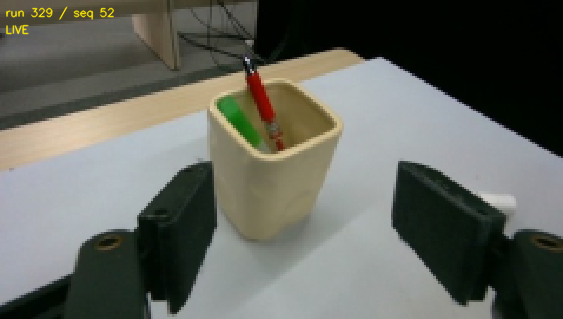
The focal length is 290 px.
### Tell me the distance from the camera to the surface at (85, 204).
26.6 cm.

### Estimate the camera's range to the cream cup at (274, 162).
18.3 cm.

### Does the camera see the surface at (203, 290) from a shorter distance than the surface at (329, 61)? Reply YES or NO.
YES.

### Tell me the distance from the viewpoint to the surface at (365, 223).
29.3 cm.

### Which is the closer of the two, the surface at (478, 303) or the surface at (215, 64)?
The surface at (478, 303).

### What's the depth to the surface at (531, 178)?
37.6 cm.

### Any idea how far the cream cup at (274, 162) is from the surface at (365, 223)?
15.6 cm.

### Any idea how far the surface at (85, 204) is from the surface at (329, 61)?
48.7 cm.

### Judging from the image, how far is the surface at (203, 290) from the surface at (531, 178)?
42.5 cm.

